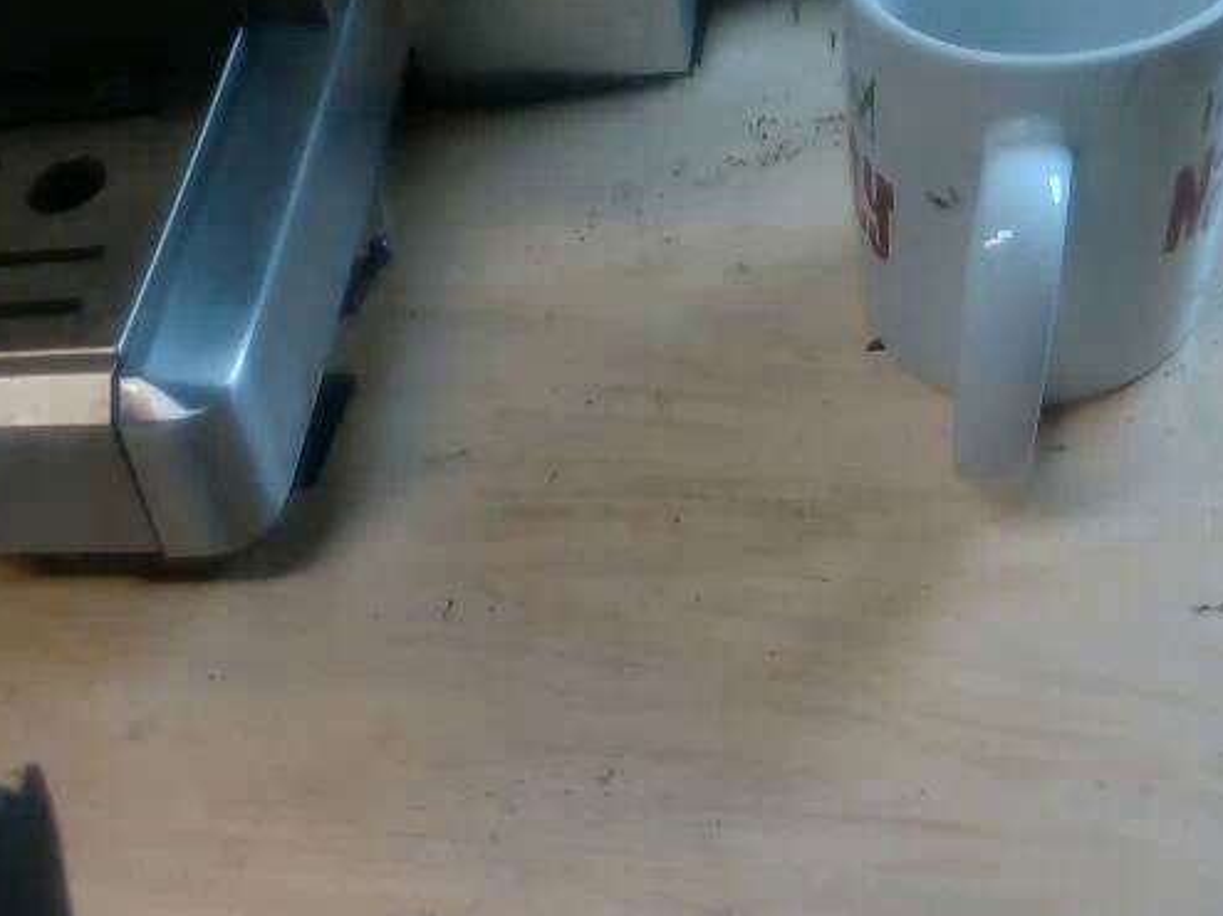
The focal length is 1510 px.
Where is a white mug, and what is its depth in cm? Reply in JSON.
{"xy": [1048, 95], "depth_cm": 27.1}
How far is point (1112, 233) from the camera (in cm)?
30.0
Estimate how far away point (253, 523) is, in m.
0.335
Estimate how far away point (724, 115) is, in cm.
41.6
